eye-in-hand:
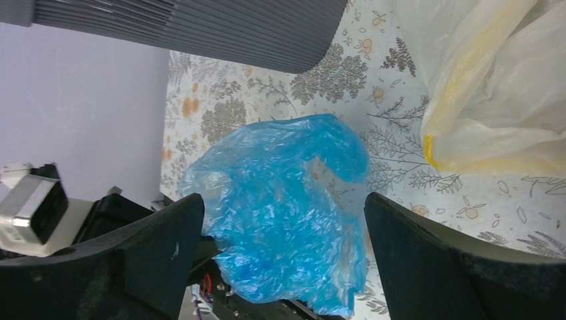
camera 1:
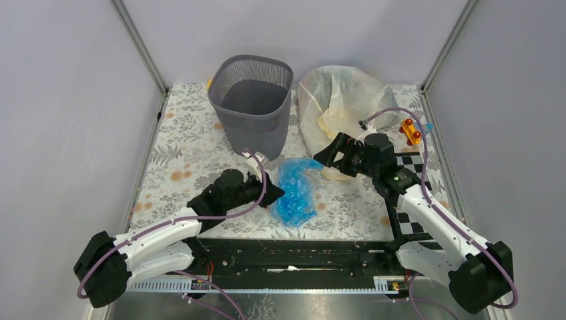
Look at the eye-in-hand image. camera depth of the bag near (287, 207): 24 cm
